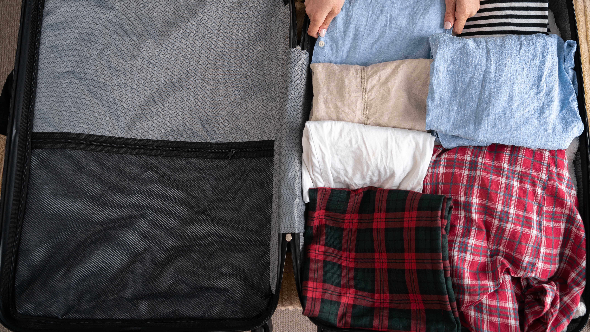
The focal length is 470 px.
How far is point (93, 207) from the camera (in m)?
0.88
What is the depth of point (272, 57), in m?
0.93
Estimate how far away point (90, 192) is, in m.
0.89
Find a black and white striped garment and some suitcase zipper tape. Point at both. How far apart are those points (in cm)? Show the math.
Black and white striped garment: at (510, 10), depth: about 88.7 cm
Suitcase zipper tape: at (156, 147), depth: about 91.0 cm
Gap across the image: about 73.3 cm
Depth gap = 91.0 - 88.7 = 2.3 cm
Straight-line distance = sqrt(gap across the image^2 + depth gap^2) = sqrt(73.3^2 + 2.3^2) = 73.3 cm
